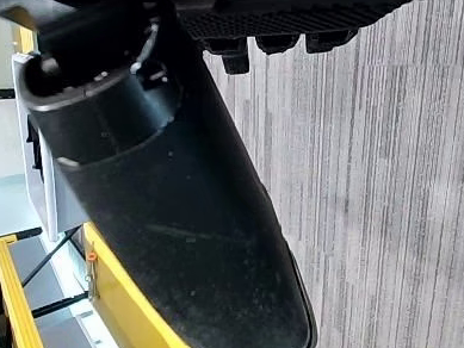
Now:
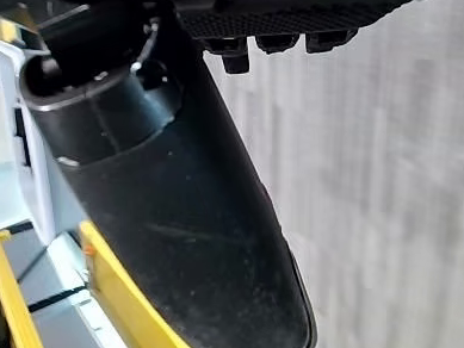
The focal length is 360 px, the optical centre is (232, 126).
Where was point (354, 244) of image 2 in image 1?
[340, 242]
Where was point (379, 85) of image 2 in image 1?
[359, 89]
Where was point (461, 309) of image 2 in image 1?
[436, 300]
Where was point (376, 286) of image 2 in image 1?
[360, 282]
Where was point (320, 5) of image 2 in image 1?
on the gripper
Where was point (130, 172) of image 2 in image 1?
on the gripper
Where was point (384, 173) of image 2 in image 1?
[365, 171]
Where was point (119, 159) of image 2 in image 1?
on the gripper
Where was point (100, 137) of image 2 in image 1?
on the gripper
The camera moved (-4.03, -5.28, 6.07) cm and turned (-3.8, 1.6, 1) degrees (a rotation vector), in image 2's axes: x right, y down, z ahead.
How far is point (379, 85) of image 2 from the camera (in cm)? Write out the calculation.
Same point in image 1: (359, 89)
Lens distortion: small
Without the rotation = (359, 89) rotated by (3.8, -1.6, -1) degrees = (348, 63)
Shift in x = 348 - 379 = -31 px
Pixels from centre = 348 - 232 = 116 px
Depth = (focal length * move right - pixels from centre * move ahead) / shift = (360 * (-4.03) - 116 * 6.07) / (-31) = (-1450.8 - 704.12) / (-31) = -2154.92 / (-31) = 69.5 cm
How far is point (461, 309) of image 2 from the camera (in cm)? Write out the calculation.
Same point in image 1: (436, 300)
Lens distortion: small
Without the rotation = (436, 300) rotated by (3.8, -1.6, -1) degrees = (420, 266)
Shift in y = 266 - 309 = -43 px
Pixels from centre = 266 - 126 = 140 px
Depth = (focal length * move down - pixels from centre * move ahead) / shift = (360 * (-5.28) - 140 * 6.07) / (-43) = (-1900.8 - 849.8) / (-43) = -2750.6 / (-43) = 64.0 cm
